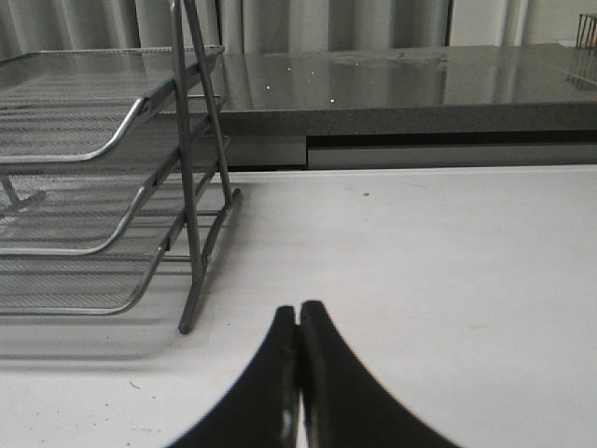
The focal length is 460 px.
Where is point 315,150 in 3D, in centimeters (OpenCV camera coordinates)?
(3.1, -9.5, 69.7)

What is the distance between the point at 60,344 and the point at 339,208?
34.2cm

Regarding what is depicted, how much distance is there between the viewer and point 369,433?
6.1cm

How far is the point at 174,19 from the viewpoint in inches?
14.80

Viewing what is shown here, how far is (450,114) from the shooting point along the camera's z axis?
644mm

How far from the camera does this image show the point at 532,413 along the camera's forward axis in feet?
1.006

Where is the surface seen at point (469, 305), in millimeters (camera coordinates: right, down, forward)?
(153, 81, 406)

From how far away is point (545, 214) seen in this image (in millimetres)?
552

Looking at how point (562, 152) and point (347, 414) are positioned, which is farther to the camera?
point (562, 152)

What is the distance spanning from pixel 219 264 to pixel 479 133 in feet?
1.411

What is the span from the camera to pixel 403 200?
0.600 meters

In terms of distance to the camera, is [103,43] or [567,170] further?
[103,43]

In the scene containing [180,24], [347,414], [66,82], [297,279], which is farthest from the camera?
[66,82]

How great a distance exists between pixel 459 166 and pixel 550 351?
0.382m

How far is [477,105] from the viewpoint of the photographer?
638mm

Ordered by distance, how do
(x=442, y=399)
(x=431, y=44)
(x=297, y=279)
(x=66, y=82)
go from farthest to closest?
(x=431, y=44)
(x=66, y=82)
(x=297, y=279)
(x=442, y=399)

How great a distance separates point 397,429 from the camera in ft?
0.203

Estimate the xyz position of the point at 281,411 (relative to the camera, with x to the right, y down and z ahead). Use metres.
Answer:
(-0.002, 0.029, 0.068)

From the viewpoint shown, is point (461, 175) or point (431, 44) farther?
point (431, 44)

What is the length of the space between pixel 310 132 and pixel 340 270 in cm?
27.2

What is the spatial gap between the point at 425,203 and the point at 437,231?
0.074 meters

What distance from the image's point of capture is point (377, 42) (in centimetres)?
125.7

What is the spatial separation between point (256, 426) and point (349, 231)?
47.6cm
